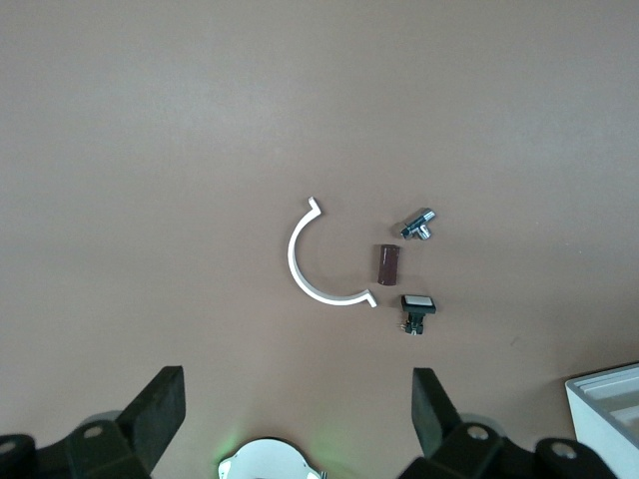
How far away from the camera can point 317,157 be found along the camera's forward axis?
1.959 ft

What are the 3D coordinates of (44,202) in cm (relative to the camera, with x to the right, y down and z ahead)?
(-45.8, -6.9, 63.1)

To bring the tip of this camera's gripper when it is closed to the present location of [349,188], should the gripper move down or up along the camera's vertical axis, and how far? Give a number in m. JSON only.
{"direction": "up", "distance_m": 0.149}

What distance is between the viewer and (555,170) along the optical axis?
58.5 centimetres

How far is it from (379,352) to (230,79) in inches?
19.67

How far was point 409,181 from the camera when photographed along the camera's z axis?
59.8cm

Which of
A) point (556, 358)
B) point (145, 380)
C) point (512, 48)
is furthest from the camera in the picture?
point (145, 380)

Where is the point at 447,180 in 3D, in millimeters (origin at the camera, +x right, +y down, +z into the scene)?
(193, -98, 595)

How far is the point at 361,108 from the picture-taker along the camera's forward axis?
0.579m

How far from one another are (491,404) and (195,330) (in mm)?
530

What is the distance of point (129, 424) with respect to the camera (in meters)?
0.114

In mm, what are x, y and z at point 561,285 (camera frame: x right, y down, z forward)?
(386, 68, 621)

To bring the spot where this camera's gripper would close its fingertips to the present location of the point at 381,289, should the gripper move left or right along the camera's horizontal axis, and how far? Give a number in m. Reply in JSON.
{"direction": "right", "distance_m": 0.107}

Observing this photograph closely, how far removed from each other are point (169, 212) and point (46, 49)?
0.986ft

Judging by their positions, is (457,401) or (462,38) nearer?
(462,38)

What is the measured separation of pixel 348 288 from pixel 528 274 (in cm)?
29.0

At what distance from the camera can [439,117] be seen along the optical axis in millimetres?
577

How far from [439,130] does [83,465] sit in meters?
0.587

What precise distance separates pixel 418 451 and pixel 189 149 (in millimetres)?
654

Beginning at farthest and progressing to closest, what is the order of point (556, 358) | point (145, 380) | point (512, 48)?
point (145, 380) → point (556, 358) → point (512, 48)

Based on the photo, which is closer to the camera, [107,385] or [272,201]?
[272,201]

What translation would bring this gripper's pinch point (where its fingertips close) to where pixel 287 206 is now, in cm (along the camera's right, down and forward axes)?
(-4.6, -12.2, 45.0)

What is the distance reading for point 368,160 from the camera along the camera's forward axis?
1.950 ft

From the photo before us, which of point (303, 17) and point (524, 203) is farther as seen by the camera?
point (524, 203)

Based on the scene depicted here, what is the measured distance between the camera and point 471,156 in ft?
1.924

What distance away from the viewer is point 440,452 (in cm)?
9.7

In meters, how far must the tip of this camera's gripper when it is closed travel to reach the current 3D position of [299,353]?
0.517
